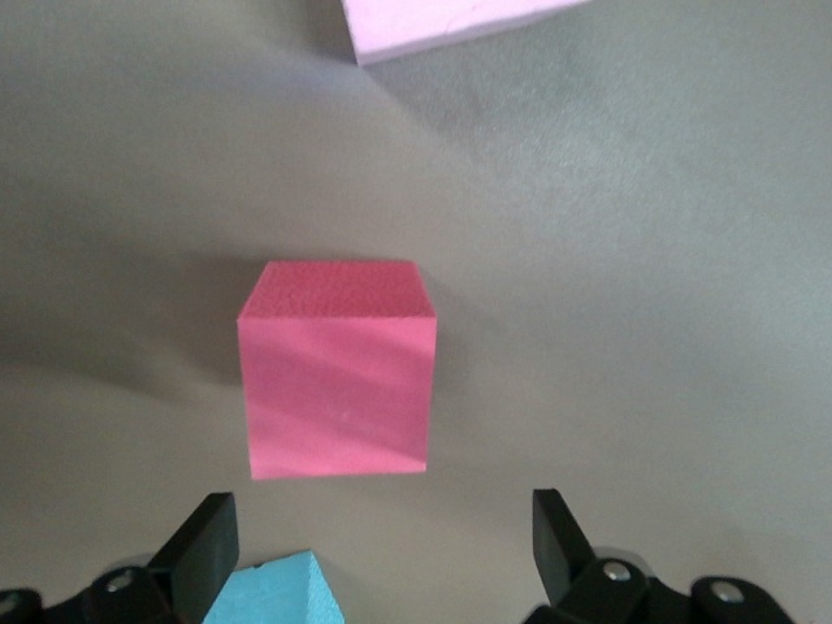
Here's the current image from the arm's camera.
1. Any idea how wide the pink block at (336, 334) is? I need it in centimeters.
6 cm
2. Give me the depth of the pink block at (336, 334). I need it in centimeters.
15 cm
